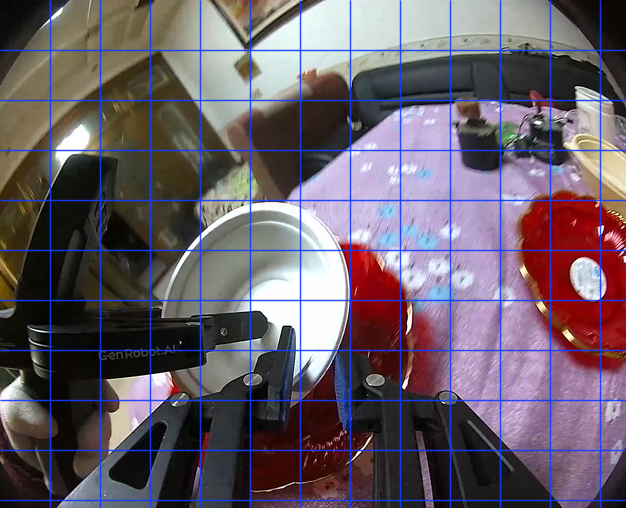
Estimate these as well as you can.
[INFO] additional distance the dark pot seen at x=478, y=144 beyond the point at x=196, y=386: 4.1 in
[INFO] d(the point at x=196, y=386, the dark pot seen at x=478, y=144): 14.6 in
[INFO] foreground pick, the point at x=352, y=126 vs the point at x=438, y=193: The point at x=438, y=193
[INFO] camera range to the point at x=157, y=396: 8.1 in
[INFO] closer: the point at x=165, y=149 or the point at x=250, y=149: The point at x=250, y=149
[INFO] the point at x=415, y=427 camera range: 2.3 in
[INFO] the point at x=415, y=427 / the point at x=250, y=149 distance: 53.0 in
